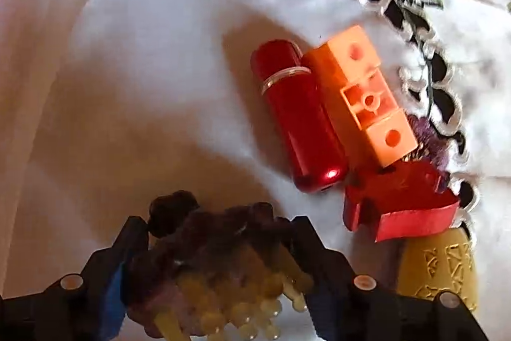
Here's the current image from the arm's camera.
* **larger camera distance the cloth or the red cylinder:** The cloth
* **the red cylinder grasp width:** 2 cm
